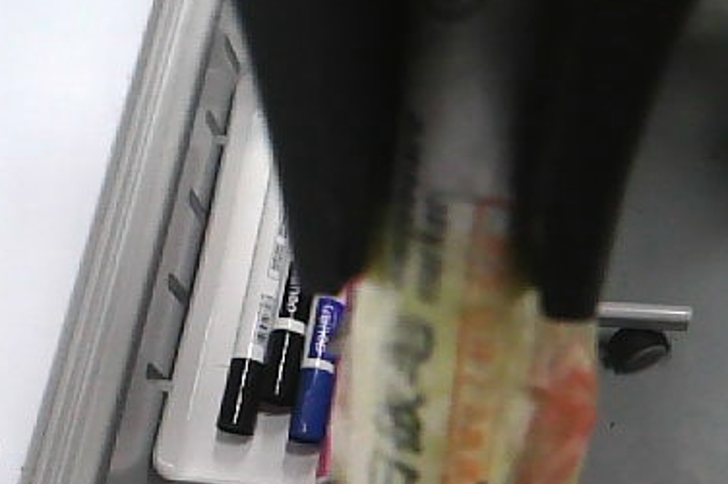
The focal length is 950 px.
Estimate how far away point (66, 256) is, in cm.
25.1
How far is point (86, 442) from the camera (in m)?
0.242
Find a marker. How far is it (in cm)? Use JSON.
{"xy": [241, 401], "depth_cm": 40.3}
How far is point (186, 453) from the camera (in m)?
0.389
